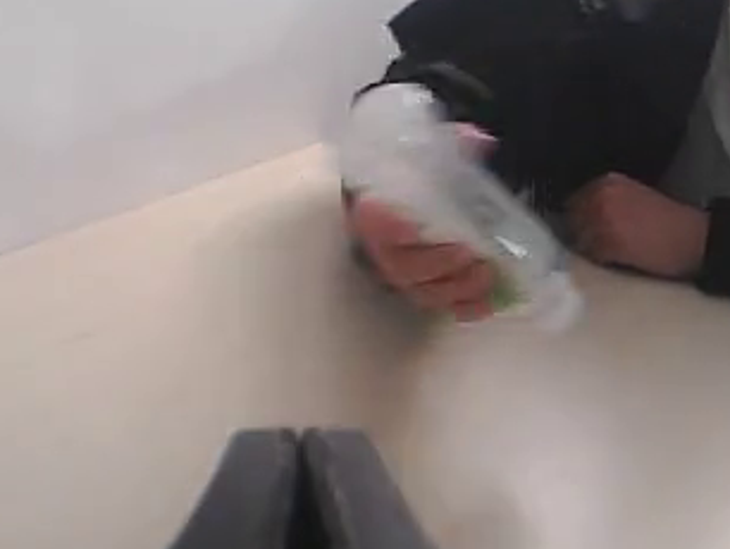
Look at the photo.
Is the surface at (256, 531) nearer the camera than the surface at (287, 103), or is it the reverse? The surface at (256, 531).
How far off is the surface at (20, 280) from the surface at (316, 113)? 43.9 cm.
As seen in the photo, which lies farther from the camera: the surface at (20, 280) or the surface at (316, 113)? The surface at (316, 113).
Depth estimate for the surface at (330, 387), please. 75.3 cm.
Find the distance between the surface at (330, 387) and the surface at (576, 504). 17.2 cm.
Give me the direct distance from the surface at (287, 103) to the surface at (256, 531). 107.6 cm.
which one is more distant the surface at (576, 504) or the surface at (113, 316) The surface at (113, 316).
